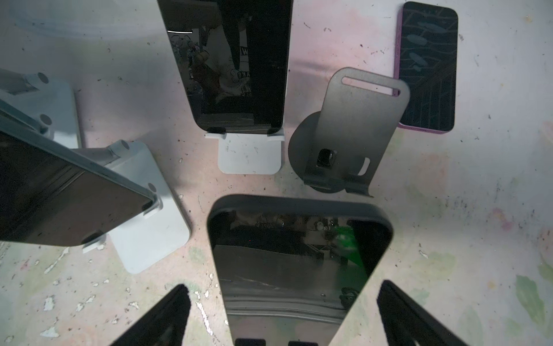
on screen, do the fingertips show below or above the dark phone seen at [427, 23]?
Below.

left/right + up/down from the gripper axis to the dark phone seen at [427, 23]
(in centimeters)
Right by 17.9 cm and up by 14.0 cm.

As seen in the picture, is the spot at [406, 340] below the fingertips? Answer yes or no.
Yes.

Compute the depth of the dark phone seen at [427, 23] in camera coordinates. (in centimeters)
23.4 cm.

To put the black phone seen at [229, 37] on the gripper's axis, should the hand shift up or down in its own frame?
Up.

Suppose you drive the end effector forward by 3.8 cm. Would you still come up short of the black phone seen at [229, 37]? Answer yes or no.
Yes.

